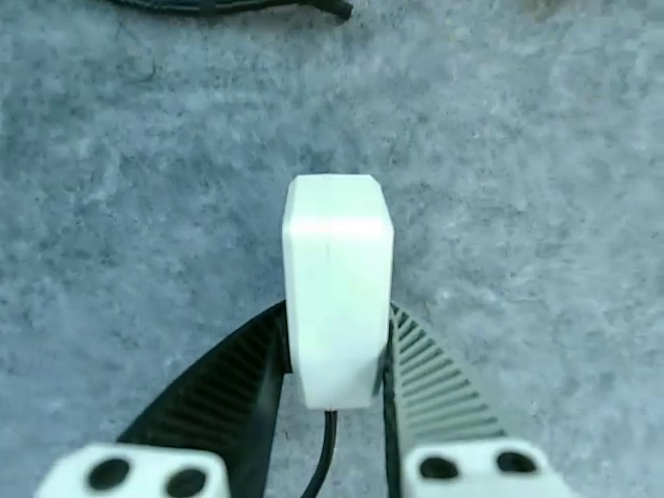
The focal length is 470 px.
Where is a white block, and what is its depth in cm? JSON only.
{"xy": [337, 228], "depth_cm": 9.3}
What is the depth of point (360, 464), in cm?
15.9
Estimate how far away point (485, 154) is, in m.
0.119
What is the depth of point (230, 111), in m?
0.117
